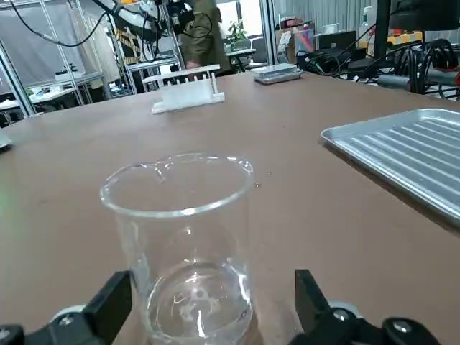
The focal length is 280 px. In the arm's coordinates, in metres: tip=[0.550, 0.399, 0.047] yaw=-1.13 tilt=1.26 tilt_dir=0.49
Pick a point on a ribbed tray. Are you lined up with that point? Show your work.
Ribbed tray: pixel (411, 147)
Where the gripper would land if it went straight down: (226, 316)
Error right in the picture: about 0.231 m
Error up in the picture: about 0.211 m
Picture right, in the arm's axes = (cos(yaw), sin(yaw)) = (cos(-1.13), sin(-1.13)) = (0.427, -0.904)
Picture up, in the arm's axes = (-sin(yaw), cos(yaw)) = (0.904, 0.427)
Move = error right * picture right + error up * picture up = 0.231 * (0.427, -0.904) + 0.211 * (0.904, 0.427) = (0.289, -0.119) m
Target = tip + move = (0.550, 0.399) + (0.289, -0.119) = (0.839, 0.280) m
Distance to move = sqrt(0.289^2 + (-0.119)^2) = 0.313 m
Lined up (within 0.02 m)? 0.313 >= 0.02, so no
